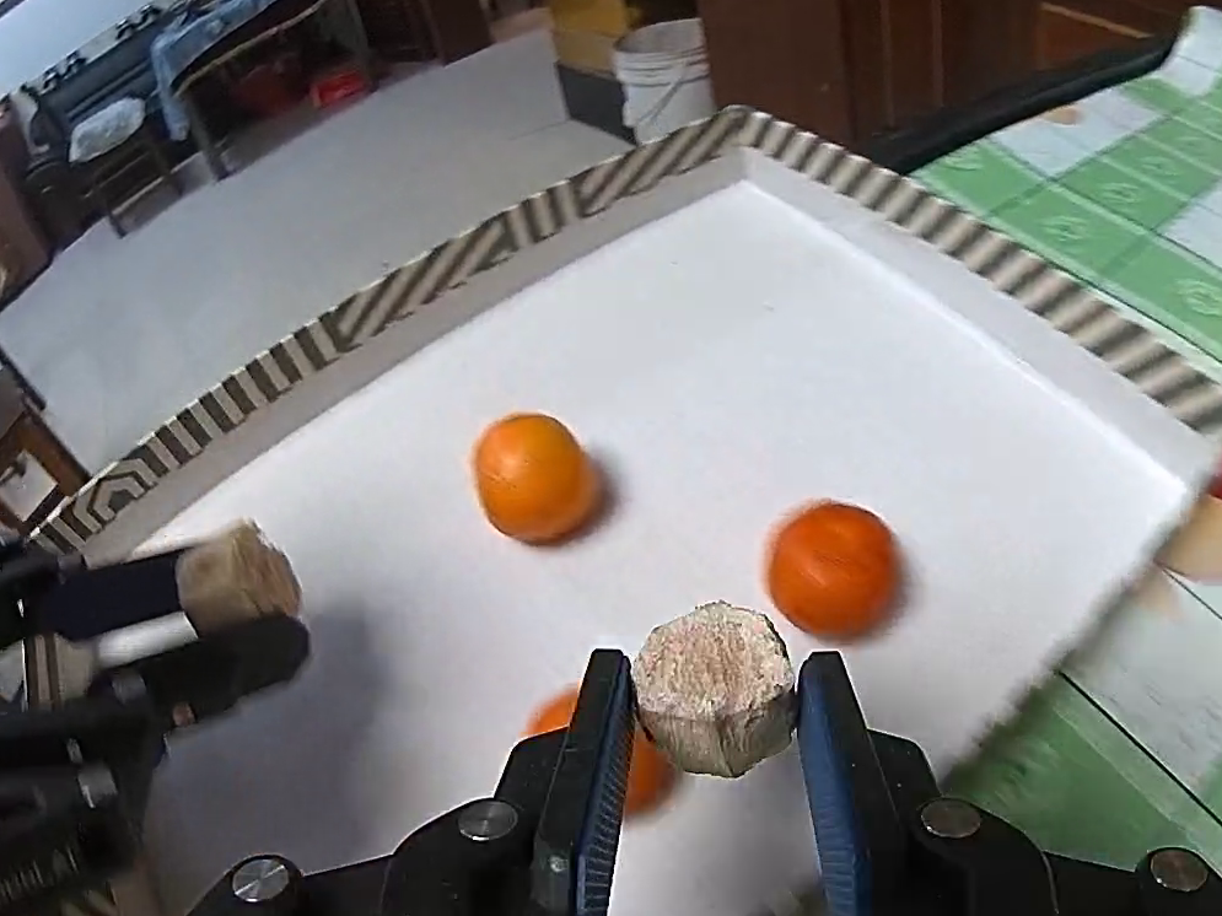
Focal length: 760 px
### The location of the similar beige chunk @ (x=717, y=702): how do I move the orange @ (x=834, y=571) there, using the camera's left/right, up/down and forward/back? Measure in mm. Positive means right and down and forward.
[-28, 13, -58]

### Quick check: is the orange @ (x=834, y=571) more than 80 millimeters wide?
nope

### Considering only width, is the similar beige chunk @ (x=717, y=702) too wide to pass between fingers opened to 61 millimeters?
nope

